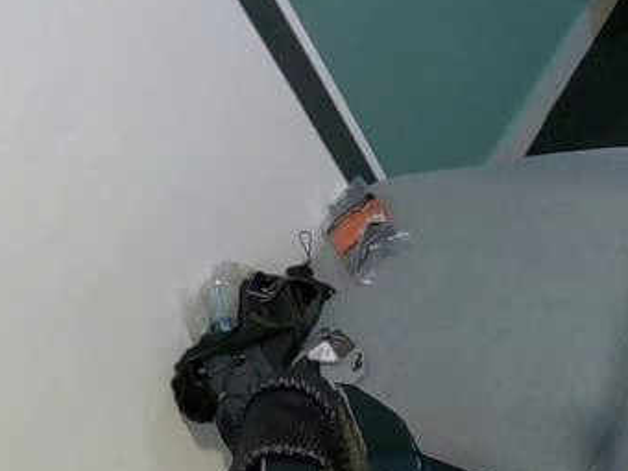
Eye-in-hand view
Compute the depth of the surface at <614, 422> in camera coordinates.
77.7 cm
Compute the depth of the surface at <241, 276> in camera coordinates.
109.3 cm
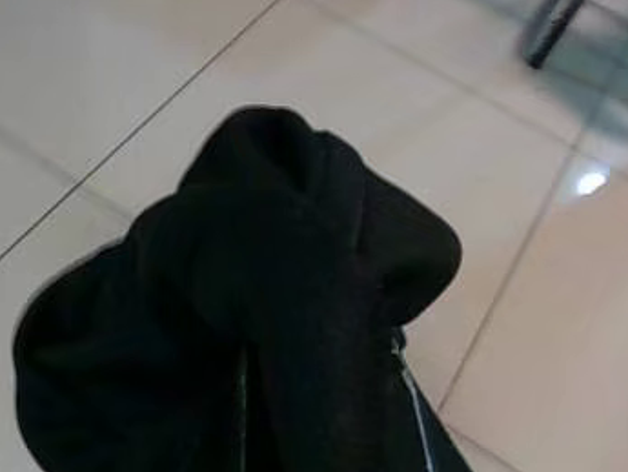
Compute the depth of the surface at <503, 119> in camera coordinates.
122.8 cm
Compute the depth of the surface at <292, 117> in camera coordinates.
12.5 cm
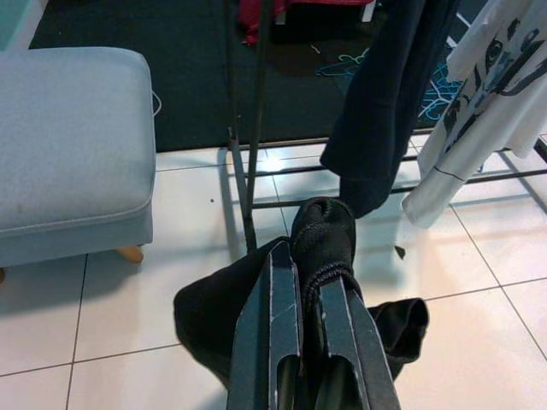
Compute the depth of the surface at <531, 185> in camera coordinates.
122.2 cm
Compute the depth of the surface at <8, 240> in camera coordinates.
59.5 cm
